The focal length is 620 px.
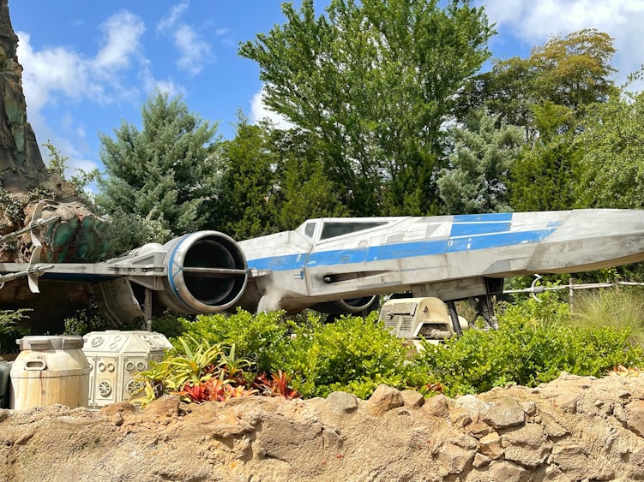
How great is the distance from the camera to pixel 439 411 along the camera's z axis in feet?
13.1

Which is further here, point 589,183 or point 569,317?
point 589,183

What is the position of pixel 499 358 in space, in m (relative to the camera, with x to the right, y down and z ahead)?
(1.53, 1.02, 5.35)

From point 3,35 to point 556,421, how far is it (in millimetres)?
15122

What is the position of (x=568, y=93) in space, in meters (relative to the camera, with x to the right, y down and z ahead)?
(12.35, -7.38, 30.85)

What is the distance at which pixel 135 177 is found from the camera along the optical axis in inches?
910

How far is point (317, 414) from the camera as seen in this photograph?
3.86 m

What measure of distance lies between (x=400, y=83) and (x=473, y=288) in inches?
656

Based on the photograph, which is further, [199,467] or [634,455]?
[634,455]

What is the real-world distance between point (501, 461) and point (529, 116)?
28841mm

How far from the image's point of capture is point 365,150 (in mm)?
25924

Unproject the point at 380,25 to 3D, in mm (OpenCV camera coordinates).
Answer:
(2498, -9241, 26622)

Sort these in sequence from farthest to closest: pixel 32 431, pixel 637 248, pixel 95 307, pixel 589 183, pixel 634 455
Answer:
pixel 589 183 > pixel 95 307 > pixel 637 248 > pixel 634 455 > pixel 32 431

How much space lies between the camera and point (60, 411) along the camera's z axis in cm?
366

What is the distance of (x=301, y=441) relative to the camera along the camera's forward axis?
12.1 ft

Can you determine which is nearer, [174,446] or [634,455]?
[174,446]

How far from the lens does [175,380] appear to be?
5.10m

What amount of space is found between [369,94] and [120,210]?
10.4m

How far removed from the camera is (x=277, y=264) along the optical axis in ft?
36.0

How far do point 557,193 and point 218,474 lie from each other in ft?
61.5

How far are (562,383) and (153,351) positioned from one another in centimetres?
353

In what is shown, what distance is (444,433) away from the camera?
3.93m

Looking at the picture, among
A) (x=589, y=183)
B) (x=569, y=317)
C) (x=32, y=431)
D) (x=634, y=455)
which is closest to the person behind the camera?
(x=32, y=431)
